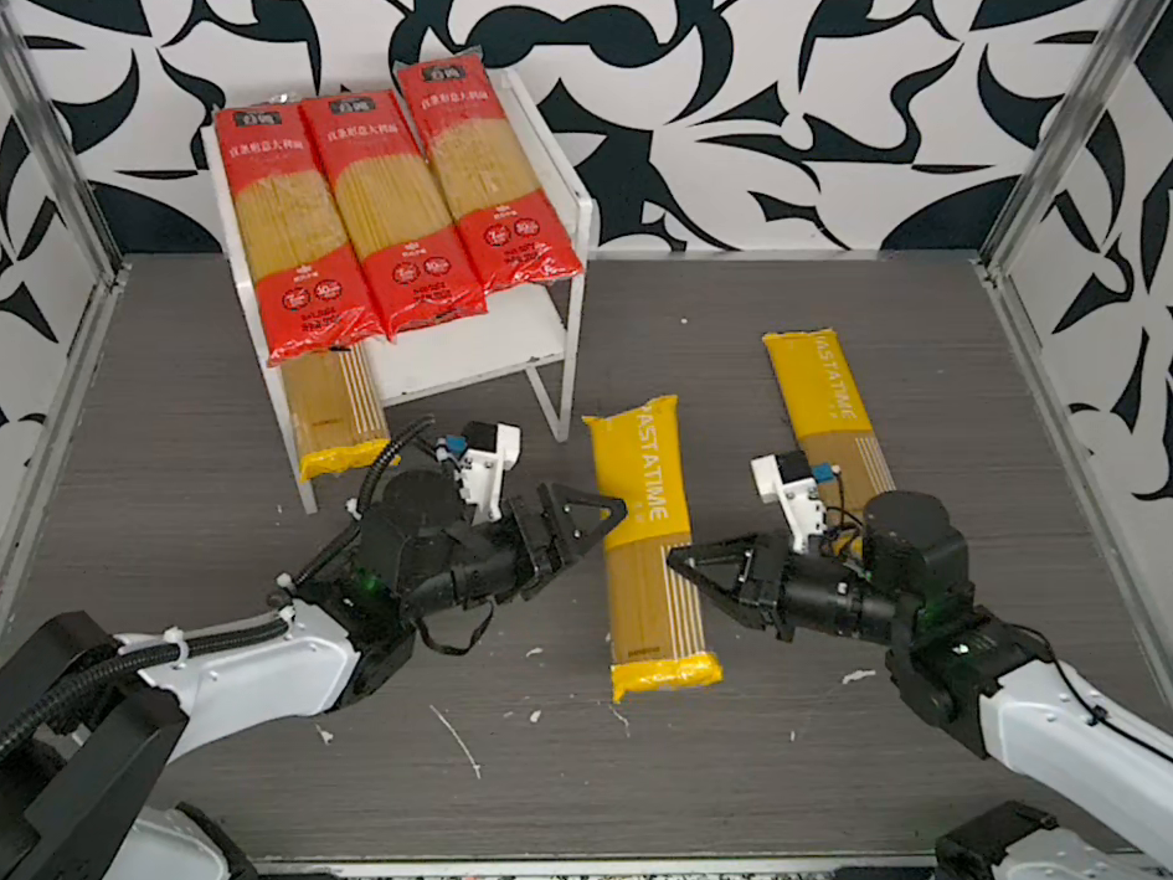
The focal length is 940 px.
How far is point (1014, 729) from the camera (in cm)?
58.1
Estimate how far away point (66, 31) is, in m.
1.027
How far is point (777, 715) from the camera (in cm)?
86.6
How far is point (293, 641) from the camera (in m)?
0.593
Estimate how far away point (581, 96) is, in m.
1.112
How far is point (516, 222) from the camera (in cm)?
75.9
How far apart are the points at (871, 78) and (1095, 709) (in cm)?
75.1
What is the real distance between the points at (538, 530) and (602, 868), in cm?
30.7
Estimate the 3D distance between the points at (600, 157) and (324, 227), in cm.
50.1
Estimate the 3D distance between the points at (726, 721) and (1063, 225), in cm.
76.0
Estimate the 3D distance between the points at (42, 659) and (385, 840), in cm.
44.0
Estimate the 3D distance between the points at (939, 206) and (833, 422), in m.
0.379
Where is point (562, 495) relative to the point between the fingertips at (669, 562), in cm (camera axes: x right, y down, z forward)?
-9.2, -6.3, -4.4
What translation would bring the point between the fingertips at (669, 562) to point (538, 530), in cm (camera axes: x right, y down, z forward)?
-11.2, -3.8, -5.9
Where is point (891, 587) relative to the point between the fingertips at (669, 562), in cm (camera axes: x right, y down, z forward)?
13.7, -1.0, -12.3
